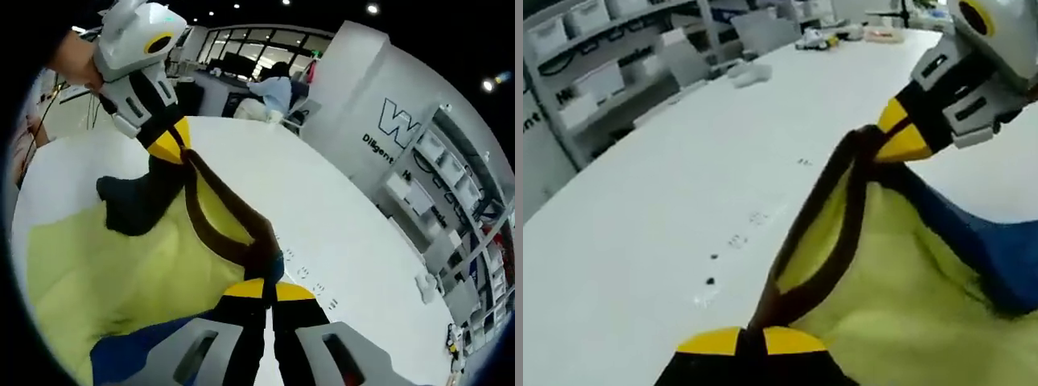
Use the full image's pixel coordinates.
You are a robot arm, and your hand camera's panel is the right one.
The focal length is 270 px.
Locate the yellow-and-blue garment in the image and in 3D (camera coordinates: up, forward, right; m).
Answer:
(948, 318), at (-0.106, 0.179, 0.151)

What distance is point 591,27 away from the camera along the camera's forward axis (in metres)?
1.189

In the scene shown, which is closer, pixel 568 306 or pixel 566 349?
pixel 566 349

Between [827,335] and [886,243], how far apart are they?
0.097 m

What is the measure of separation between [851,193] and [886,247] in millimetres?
76

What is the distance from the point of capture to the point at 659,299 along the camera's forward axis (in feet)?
0.856

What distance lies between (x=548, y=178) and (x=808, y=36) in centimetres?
218.6

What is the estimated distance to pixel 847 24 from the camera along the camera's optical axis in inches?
43.30

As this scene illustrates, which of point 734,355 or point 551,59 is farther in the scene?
point 551,59

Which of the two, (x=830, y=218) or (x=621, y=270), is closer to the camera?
(x=830, y=218)

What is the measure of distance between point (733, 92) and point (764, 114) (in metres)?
0.244

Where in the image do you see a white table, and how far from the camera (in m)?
(635, 219), 0.378 m

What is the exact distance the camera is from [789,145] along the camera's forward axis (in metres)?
0.455

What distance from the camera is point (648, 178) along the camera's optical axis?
1.533ft

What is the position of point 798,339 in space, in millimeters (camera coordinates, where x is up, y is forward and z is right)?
(-55, 90, 8)

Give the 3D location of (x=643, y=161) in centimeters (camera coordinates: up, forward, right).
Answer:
(7.2, 52.8, -29.9)

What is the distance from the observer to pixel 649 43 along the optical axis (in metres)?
2.108

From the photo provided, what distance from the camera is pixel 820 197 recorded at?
0.560 ft

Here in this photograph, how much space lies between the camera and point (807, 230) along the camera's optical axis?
0.158 m
